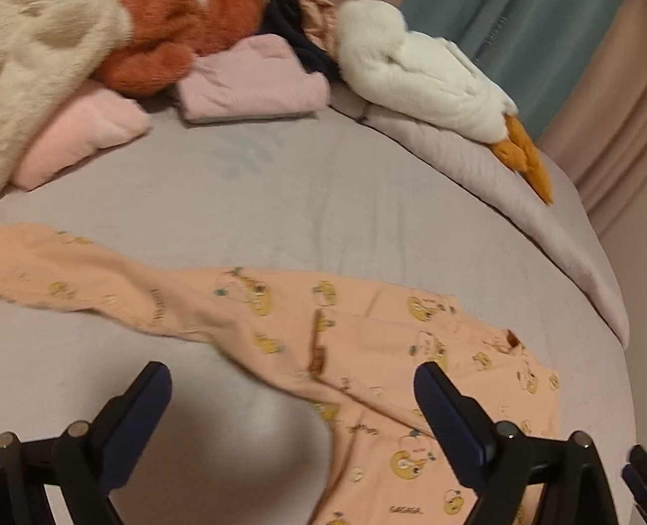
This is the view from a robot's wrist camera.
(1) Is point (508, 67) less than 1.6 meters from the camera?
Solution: yes
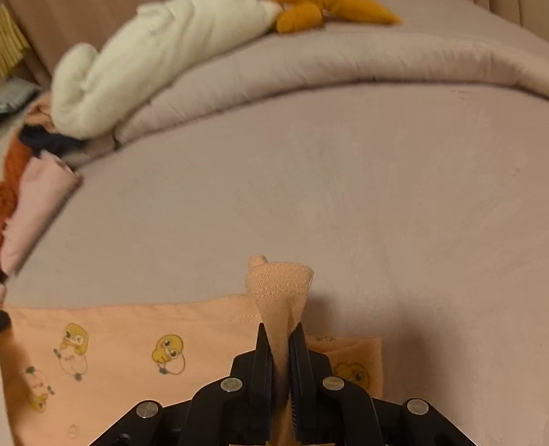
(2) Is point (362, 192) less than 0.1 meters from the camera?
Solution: no
